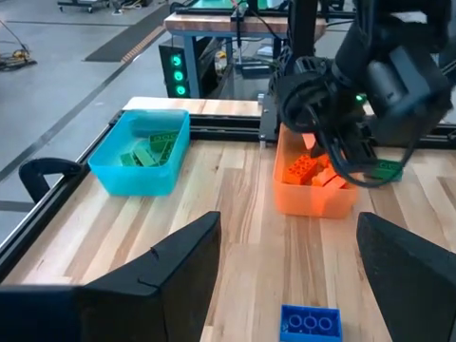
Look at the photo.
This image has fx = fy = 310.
The square orange plastic bin at (301, 199) never gets reached by a sideways scan starting at the image centre if the scan goes which way, right or left?
left
If the orange block at (301, 170) slid straight away from the gripper, which way would it move across this image, left or right?
right
If you covered the half of the photo that doesn't show the orange block at (301, 170), which half would stay visible, right or left?
right
A robot ignoring depth compares the image sizes of the blue brick at (310, 324) and the orange block at (301, 170). Would it overestimate or underestimate the true size of the orange block at (301, 170) relative to the blue brick at (310, 324)?
underestimate
